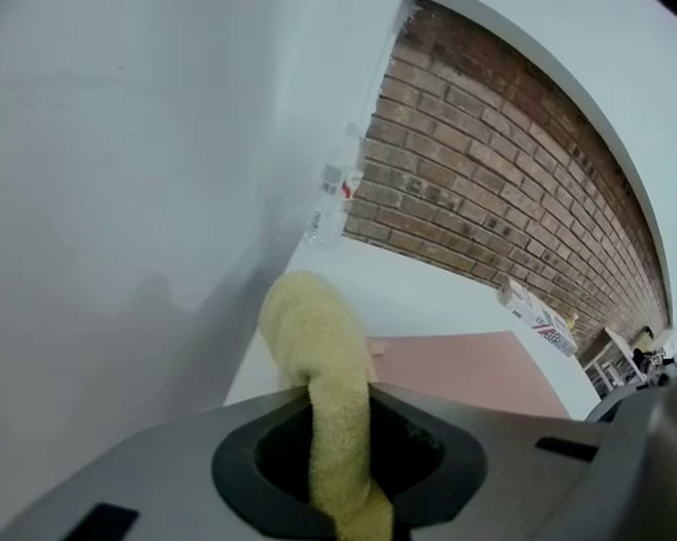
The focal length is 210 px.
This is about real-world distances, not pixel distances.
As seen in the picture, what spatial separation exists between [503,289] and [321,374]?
665mm

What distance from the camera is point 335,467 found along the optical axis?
2.83 inches

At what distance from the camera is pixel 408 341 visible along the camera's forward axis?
0.182m

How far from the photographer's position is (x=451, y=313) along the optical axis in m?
0.355

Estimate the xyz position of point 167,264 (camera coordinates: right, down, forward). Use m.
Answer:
(-0.167, -0.008, 0.172)

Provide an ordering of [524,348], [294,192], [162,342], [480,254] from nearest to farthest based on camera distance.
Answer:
[162,342] → [524,348] → [294,192] → [480,254]

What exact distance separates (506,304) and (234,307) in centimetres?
63.9

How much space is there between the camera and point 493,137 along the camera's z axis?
48.8 centimetres

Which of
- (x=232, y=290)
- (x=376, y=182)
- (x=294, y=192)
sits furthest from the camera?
(x=376, y=182)

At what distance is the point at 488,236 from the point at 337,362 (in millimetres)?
800

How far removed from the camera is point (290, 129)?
1.173 feet

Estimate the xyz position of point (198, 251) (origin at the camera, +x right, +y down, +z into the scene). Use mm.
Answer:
(-168, -24, 224)

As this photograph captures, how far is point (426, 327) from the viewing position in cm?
30.3

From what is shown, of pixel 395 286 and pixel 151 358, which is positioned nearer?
pixel 151 358

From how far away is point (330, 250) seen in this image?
0.408 m

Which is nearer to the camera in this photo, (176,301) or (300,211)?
(176,301)

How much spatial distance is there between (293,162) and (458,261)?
650 mm

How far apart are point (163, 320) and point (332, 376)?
0.205 meters

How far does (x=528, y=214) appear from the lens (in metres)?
0.593

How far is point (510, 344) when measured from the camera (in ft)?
0.738

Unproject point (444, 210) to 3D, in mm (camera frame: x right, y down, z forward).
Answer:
(340, -198, 623)

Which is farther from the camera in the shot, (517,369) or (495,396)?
(517,369)

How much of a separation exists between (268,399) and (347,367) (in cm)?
3.8
